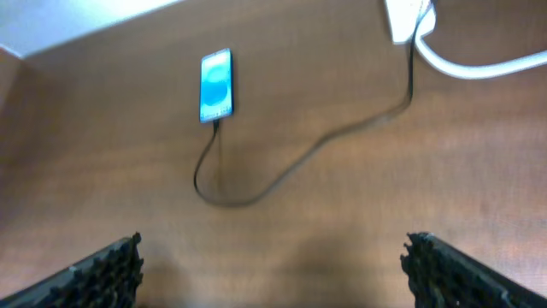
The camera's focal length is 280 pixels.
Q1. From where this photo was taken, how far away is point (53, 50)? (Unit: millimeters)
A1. 902 mm

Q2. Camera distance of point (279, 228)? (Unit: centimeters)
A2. 42.3 cm

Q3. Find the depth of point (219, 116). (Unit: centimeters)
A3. 54.1 cm

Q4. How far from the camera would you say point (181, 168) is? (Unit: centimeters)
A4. 53.3 cm

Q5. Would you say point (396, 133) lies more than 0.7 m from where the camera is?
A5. nope

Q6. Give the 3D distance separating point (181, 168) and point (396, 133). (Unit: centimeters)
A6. 38.3 cm

